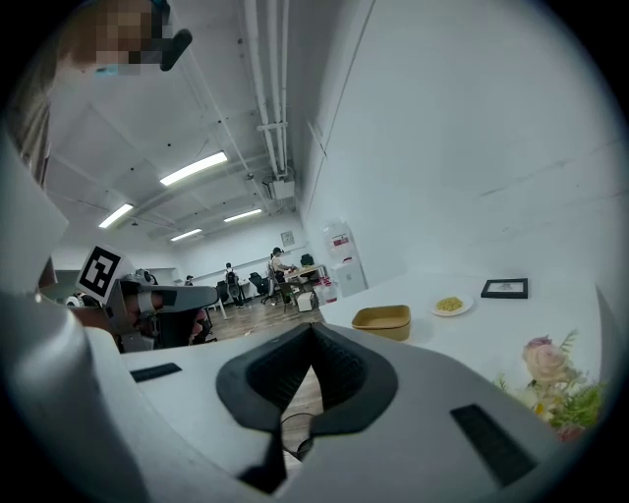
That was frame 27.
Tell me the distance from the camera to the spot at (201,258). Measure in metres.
~4.66 metres
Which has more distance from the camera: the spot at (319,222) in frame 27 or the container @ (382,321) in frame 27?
The spot at (319,222) in frame 27
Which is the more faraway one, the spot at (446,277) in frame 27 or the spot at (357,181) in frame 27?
The spot at (357,181) in frame 27
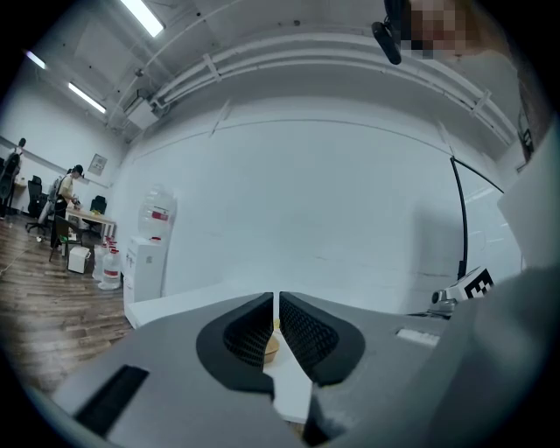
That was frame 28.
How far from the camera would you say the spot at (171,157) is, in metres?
~1.35 metres
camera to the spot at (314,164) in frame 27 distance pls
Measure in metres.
~2.15 metres
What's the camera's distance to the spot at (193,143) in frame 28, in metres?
~1.27 metres
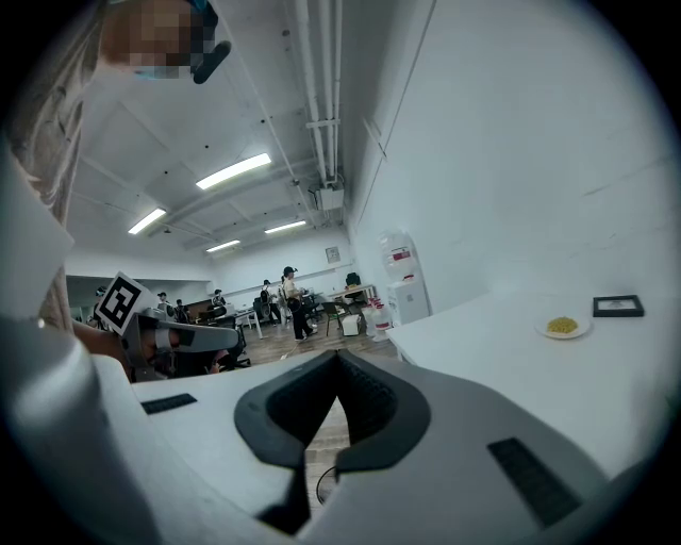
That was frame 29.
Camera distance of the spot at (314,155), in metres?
~2.66 metres
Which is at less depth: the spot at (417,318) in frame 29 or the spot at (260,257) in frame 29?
The spot at (417,318) in frame 29
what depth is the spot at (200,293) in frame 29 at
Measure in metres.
~4.73 metres
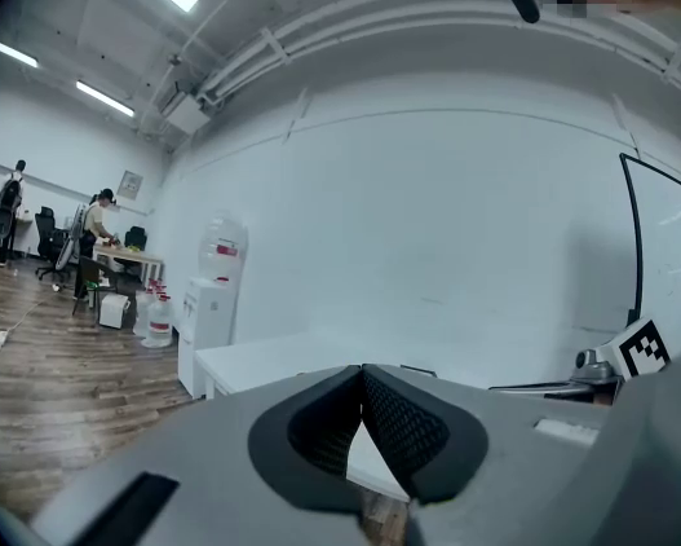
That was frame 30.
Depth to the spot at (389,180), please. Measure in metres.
~0.96 metres
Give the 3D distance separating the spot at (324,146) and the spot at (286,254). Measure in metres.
~0.79 metres
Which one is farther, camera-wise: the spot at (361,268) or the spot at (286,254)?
The spot at (286,254)
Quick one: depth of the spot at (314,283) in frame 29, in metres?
~4.97 metres
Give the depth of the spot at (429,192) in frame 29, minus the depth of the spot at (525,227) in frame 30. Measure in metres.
0.36 metres
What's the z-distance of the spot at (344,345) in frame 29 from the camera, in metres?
~2.40 metres
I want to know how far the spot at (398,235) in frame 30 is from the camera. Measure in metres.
~0.90 metres
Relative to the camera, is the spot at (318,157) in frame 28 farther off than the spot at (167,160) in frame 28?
No
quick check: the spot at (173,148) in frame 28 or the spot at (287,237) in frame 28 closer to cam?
The spot at (287,237) in frame 28
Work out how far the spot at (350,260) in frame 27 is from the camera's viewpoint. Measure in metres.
~1.61 metres
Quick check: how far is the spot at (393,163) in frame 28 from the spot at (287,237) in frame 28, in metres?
~0.94 metres
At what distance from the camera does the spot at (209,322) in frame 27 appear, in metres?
~2.15 metres
